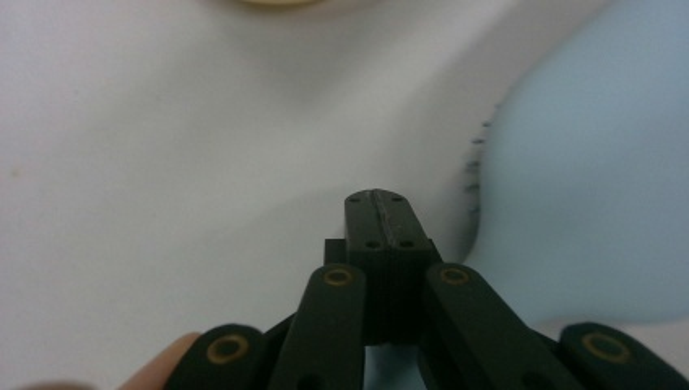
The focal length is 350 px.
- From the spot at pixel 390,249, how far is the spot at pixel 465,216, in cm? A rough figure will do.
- It comes to 5 centimeters.
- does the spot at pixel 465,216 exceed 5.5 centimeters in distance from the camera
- Yes.
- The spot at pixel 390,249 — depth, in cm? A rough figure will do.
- Somewhere near 8 centimeters.
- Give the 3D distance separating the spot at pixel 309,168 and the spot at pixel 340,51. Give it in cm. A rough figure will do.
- About 4 centimeters.
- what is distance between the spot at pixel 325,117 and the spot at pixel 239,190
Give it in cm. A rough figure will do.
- Best guess: 4 centimeters.
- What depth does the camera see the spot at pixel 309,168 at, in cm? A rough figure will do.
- The spot at pixel 309,168 sits about 12 centimeters away.
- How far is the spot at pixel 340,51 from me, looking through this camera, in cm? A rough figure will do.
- Roughly 13 centimeters from the viewpoint.
